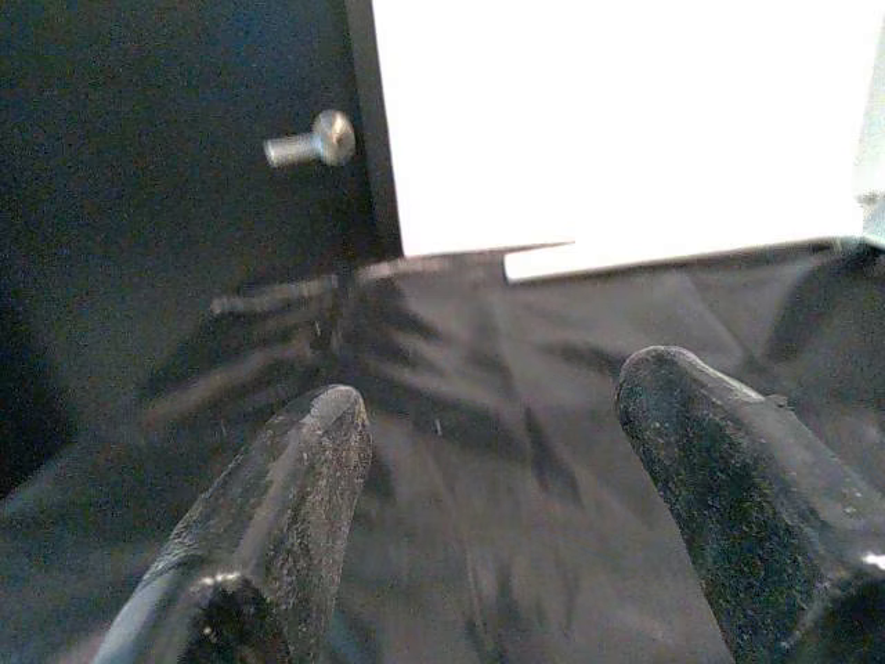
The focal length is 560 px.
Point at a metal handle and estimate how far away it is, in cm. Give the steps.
Position in the image: (329, 144)
Edge pixels: (272, 139), (354, 137)
Apparent span = √((354 − 272)² + (139 − 137)²) = 82 px
Real span ≈ 11.4 cm
Distance from the camera = focal length × real span ÷ apparent span = 560 × 11.4 ÷ 82 = 77.9 cm
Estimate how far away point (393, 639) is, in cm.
24.7
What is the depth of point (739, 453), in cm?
6.8
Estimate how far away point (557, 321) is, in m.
0.52
